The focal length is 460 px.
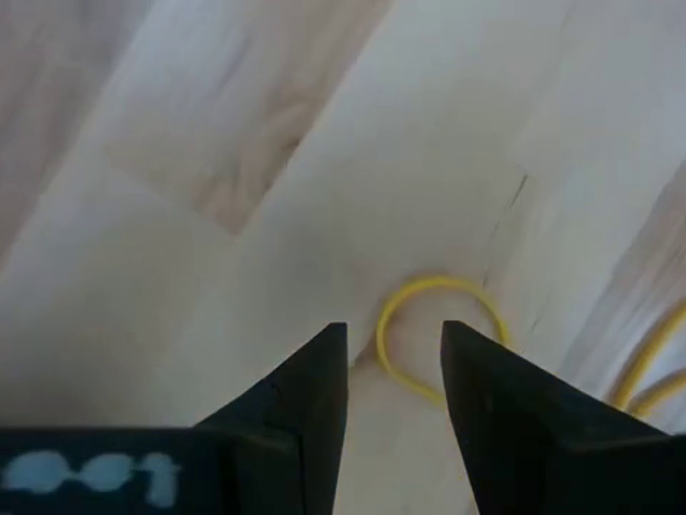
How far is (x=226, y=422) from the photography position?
0.202ft

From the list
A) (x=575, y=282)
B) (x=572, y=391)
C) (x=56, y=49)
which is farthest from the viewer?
(x=575, y=282)

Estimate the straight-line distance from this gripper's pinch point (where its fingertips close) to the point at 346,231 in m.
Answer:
0.033

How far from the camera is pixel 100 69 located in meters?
0.108

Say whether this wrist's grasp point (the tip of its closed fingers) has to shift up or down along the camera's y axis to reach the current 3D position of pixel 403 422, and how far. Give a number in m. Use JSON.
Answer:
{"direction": "down", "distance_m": 0.029}

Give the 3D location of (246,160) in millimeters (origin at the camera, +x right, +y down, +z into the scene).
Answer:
(-24, -24, 116)

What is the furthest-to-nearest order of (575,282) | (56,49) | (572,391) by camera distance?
(575,282) > (56,49) > (572,391)

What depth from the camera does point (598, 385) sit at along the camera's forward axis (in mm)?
142

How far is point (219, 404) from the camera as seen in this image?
12.9 cm

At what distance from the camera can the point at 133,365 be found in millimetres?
124

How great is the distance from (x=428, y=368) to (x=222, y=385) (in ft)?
0.191

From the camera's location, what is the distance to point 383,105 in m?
0.116

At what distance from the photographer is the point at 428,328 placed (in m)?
0.131

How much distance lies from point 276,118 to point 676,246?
122mm

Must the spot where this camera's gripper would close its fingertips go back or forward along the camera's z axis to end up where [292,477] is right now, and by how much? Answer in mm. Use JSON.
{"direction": "back", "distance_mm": 60}

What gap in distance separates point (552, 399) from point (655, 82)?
10.4cm

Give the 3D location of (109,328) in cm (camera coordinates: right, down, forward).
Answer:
(-6.1, 1.8, 12.1)

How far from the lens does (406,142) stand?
0.390ft

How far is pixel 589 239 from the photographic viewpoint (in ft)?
0.428

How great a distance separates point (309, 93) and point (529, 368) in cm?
8.0

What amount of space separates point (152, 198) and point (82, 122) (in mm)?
23

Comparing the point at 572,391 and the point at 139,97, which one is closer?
the point at 572,391

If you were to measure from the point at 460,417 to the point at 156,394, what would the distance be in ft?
0.271

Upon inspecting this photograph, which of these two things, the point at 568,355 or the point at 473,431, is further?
the point at 568,355

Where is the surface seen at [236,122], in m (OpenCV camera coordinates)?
(-0.026, -0.033, 0.113)

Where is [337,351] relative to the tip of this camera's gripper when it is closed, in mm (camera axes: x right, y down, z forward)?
(-14, -2, -20)
